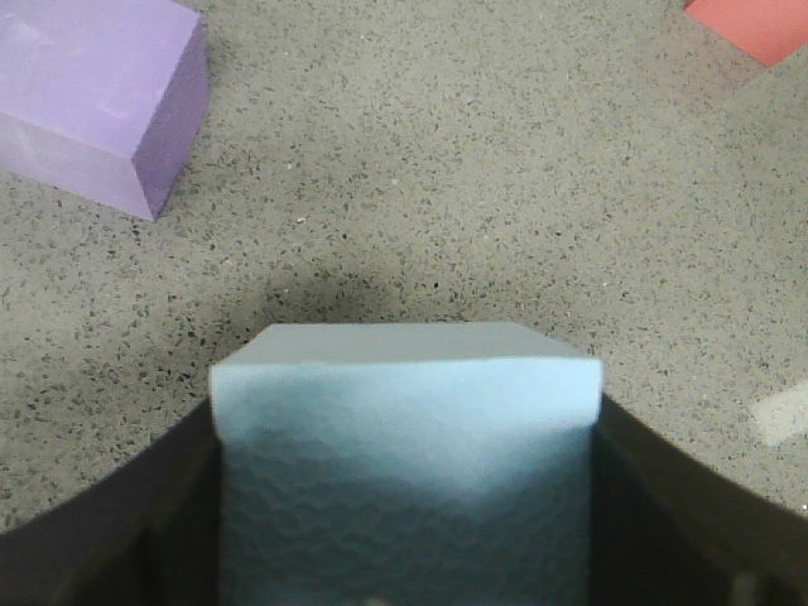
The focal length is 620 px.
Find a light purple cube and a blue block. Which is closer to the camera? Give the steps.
Light purple cube: at (105, 76), depth ≈ 19.9 cm
Blue block: at (408, 460), depth ≈ 9.2 cm
Compare the depths: 9.2 < 19.9
Closer: blue block
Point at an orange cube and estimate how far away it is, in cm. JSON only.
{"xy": [766, 28], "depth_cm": 34.5}
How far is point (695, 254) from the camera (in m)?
0.318
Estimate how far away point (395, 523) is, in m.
0.092
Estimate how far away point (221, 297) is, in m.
0.251
